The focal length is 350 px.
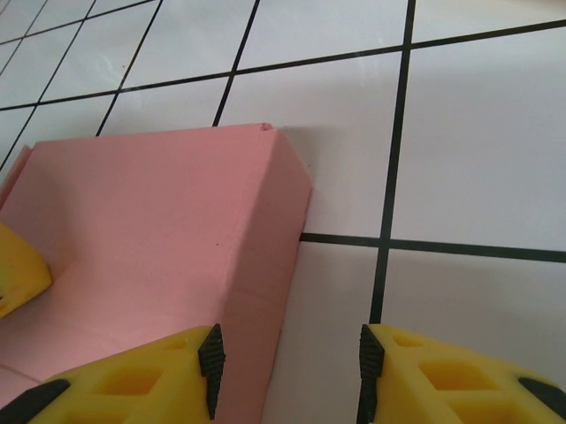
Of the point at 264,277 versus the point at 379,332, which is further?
the point at 264,277

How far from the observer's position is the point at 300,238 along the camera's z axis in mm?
148

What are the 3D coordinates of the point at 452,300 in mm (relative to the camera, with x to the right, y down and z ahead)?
(57, 29, 116)

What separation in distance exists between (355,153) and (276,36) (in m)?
0.10

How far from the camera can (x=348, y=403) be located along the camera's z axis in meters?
0.12

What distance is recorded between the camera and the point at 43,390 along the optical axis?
0.06 meters

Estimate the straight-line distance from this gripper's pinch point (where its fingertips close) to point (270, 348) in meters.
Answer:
0.04

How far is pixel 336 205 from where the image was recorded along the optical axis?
147mm

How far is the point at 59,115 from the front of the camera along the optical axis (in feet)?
0.89

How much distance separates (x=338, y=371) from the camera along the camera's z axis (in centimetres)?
12.1

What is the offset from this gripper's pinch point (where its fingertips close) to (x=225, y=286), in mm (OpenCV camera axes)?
(-20, -13, 14)

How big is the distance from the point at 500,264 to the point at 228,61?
0.18 metres

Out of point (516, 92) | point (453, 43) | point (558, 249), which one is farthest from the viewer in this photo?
point (453, 43)

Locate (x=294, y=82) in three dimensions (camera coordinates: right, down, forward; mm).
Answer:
(7, -71, 186)

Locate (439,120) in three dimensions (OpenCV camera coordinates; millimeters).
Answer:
(65, -40, 145)

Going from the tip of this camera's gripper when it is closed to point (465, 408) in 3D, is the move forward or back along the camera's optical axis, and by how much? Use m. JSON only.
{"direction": "back", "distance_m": 0.036}

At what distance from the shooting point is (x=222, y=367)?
0.324ft

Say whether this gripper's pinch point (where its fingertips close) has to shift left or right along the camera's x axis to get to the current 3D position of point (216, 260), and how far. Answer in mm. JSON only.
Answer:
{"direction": "left", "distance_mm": 23}

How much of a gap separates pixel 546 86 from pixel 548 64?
1.1 centimetres

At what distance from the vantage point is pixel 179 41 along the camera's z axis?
248 mm

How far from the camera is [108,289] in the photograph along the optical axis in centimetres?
12.4

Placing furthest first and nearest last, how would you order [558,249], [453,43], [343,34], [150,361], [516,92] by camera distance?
[343,34] > [453,43] > [516,92] > [558,249] > [150,361]

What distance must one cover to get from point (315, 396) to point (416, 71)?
0.472ft

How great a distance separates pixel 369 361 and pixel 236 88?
0.17m

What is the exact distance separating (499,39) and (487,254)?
0.10 meters

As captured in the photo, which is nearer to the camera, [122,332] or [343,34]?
[122,332]

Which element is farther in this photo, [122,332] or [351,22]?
[351,22]
